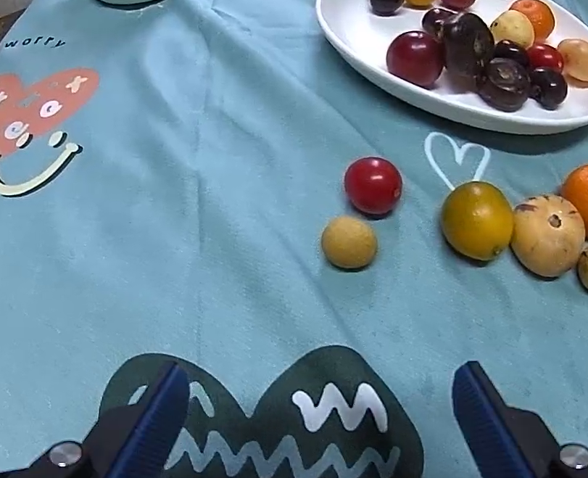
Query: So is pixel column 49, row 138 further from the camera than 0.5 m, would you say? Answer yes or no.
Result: No
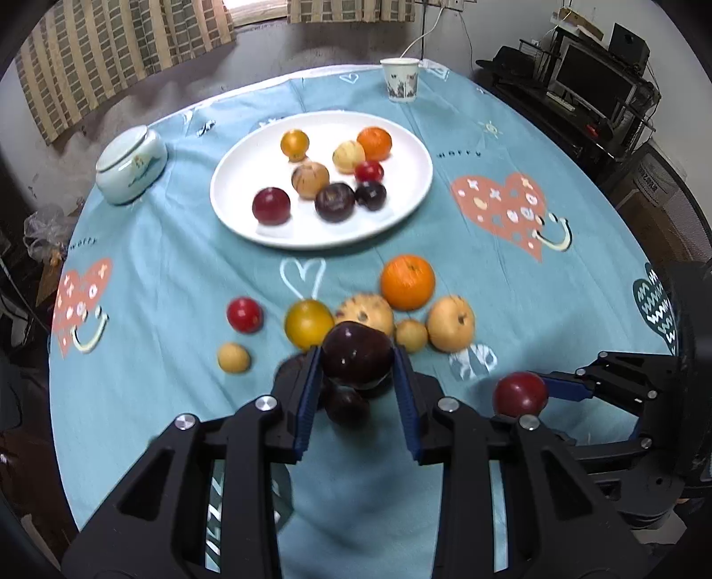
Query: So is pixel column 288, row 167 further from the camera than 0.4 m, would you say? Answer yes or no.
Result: No
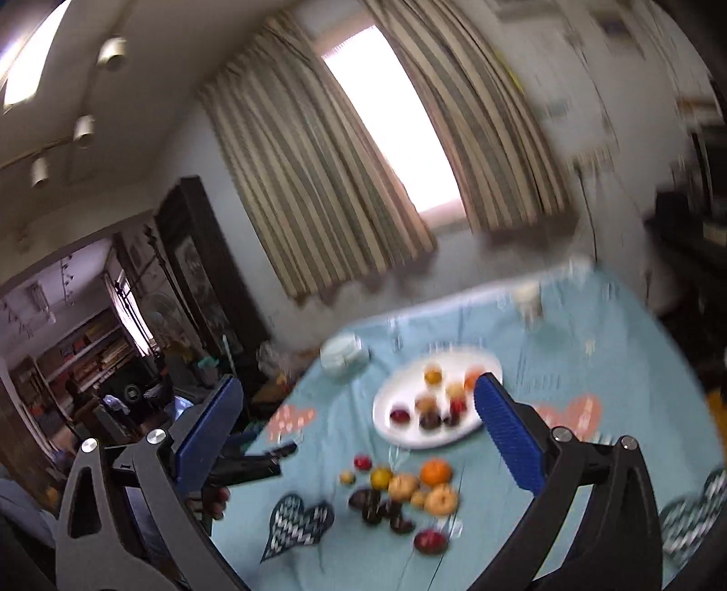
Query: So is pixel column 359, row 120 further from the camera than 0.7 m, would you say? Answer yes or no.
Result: Yes
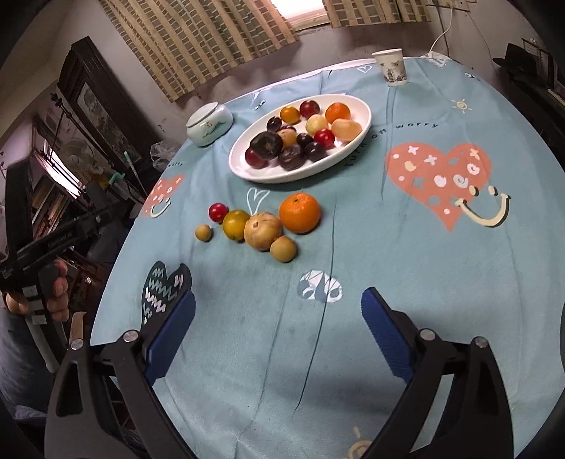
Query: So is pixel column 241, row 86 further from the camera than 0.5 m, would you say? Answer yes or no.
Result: Yes
